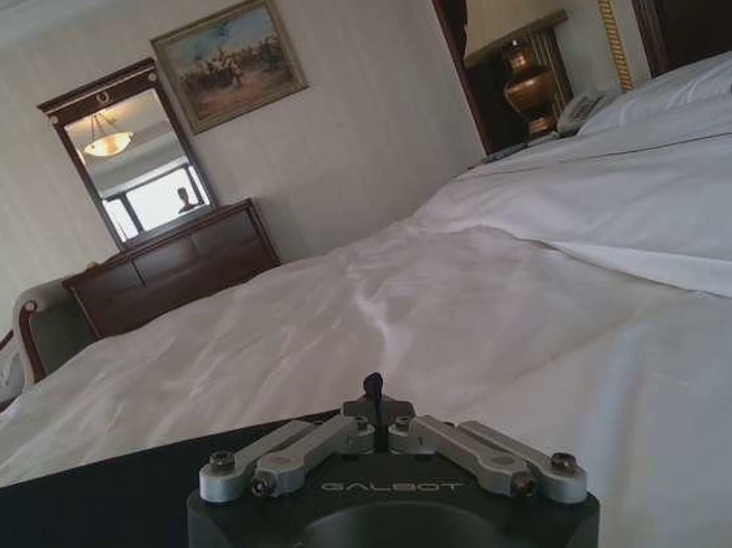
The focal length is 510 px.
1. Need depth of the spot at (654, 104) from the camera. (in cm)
around 132.2 centimeters
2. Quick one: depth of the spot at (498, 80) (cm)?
around 330.9 centimeters
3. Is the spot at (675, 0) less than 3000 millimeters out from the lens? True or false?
true
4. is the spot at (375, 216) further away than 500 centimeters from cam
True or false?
false
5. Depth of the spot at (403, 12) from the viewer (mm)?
around 3336 millimeters
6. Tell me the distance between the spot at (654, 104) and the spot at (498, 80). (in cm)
around 214.6 centimeters
